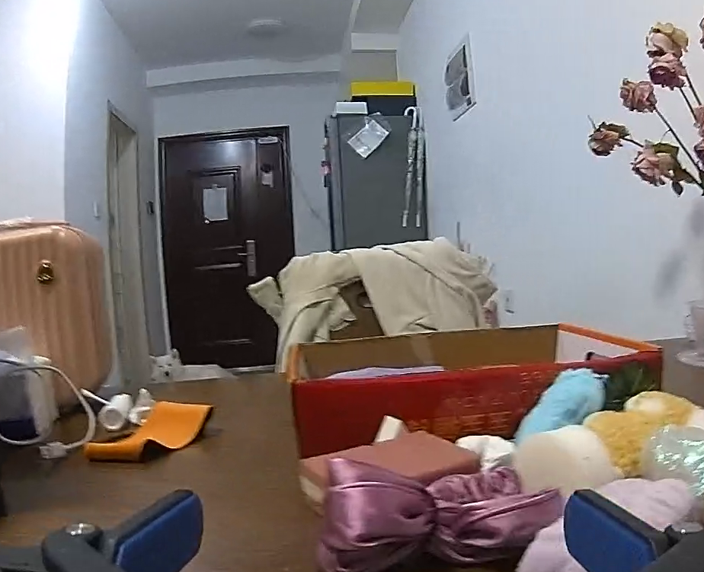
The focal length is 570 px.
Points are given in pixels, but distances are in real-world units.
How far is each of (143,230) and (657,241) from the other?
3.98 meters

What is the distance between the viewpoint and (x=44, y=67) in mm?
2605

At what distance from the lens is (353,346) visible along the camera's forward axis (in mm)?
652

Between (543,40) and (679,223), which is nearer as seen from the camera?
(679,223)

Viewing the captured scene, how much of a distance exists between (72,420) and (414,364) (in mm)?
417

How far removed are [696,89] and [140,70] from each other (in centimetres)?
437.1

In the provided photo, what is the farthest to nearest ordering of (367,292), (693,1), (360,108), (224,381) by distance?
(360,108) > (367,292) > (693,1) > (224,381)

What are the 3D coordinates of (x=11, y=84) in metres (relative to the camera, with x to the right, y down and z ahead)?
(-1.863, -1.157, 2.576)

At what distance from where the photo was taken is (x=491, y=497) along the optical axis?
272 millimetres

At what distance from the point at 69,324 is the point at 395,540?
53.8 cm

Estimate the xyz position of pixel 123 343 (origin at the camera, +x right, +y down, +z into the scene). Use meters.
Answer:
(-1.637, 0.378, 3.813)

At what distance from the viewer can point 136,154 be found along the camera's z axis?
4.21m

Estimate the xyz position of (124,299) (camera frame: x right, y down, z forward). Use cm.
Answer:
(-170.3, 6.9, 402.3)

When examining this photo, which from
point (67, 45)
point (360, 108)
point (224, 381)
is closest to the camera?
point (224, 381)

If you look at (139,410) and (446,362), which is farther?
(446,362)

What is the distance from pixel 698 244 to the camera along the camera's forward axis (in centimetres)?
103.8

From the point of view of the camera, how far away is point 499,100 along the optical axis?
6.915 ft

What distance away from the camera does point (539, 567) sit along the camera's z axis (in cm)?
21.2

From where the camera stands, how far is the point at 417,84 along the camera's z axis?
333.2cm

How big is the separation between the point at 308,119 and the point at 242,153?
2.129 feet

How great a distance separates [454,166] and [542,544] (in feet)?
8.69

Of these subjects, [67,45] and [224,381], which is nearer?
[224,381]

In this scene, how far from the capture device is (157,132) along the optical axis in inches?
188.80
